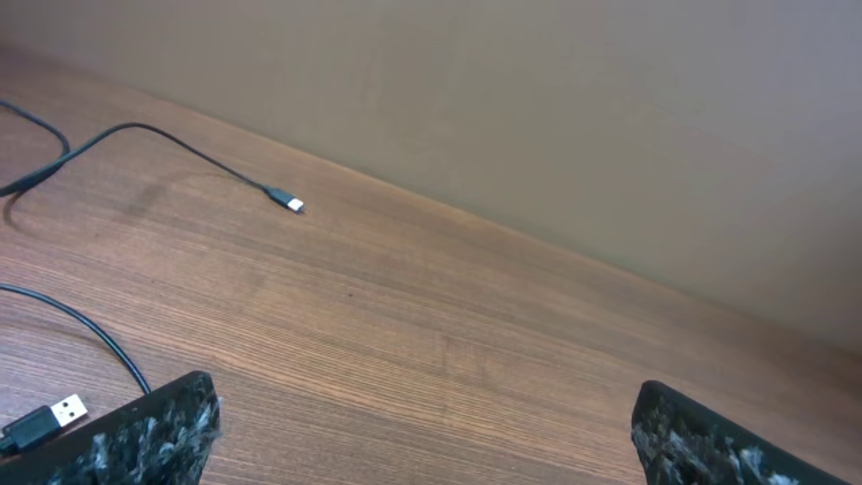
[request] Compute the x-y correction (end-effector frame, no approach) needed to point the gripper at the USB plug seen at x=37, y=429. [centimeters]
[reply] 19.0 centimetres to the left, 10.1 centimetres down
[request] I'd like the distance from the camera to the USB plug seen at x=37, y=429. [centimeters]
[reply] 20.9 centimetres
